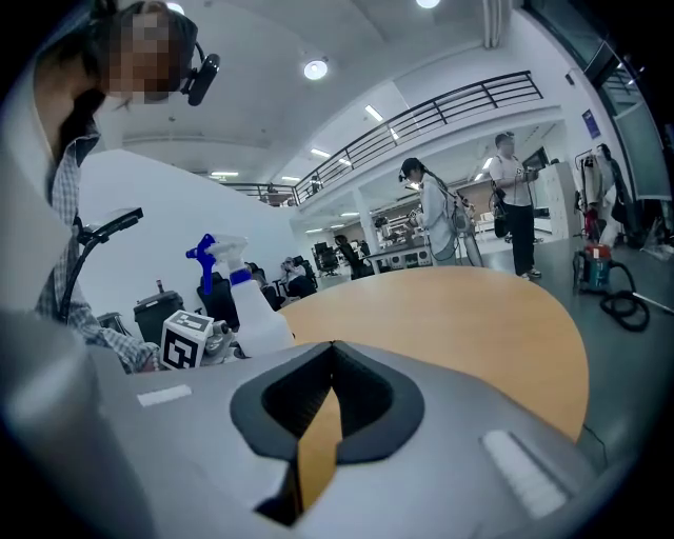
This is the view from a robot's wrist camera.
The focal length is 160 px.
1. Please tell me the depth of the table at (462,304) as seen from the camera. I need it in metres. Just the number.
0.314
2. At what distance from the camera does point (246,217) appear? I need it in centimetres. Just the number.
232.3
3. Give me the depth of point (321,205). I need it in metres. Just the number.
3.950
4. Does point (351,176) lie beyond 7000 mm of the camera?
No
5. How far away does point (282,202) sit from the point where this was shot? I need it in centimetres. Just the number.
423.1
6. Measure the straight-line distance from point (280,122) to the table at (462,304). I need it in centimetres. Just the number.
512.3
